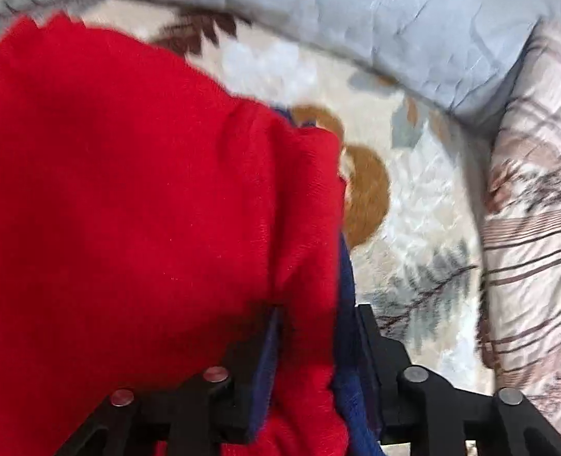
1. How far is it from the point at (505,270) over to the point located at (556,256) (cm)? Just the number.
8.3
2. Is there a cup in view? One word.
No
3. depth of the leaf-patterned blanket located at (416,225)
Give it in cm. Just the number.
24.4
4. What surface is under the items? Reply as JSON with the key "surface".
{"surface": "cream fabric with a leaf print"}
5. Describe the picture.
A folded red cloth with dark blue fabric at its edge lies on a leaf-patterned fabric, with black gripper fingers at the bottom of the view and other patterned fabrics nearby.
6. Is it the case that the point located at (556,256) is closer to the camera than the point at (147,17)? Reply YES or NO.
NO.
